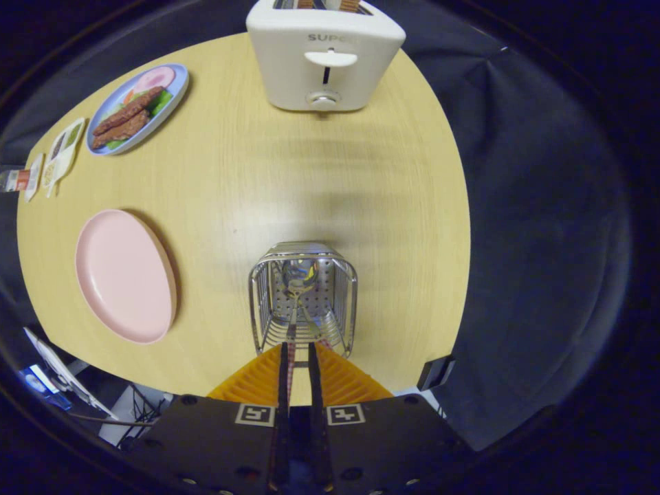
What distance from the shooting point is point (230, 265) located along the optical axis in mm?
234

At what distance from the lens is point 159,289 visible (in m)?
0.22

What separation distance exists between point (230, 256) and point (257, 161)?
129 millimetres

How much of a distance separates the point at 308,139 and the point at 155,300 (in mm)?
307

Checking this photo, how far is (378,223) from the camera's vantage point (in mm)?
255

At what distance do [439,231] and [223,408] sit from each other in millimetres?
299

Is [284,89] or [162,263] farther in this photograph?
[162,263]

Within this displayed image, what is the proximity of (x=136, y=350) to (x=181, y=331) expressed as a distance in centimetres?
13.4

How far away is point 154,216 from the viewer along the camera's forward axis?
0.21 m

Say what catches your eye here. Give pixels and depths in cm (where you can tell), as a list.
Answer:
- worktop (271, 172): 23.1 cm
- blue plate (179, 82)
- pink plate (124, 275): 20.4 cm
- wire cutlery holder (303, 295)
- small bottle (7, 181)
- white toaster (325, 58)

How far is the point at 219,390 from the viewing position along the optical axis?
70mm

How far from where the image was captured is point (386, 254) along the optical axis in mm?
261

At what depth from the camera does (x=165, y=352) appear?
0.22 meters

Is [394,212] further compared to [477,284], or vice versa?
[477,284]

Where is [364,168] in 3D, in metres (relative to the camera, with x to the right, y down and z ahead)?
(0.042, -0.106, 0.246)

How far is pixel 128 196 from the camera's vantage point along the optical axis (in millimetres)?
197

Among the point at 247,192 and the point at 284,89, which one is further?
the point at 247,192

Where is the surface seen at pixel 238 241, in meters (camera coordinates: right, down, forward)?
(-0.102, -0.008, 0.233)
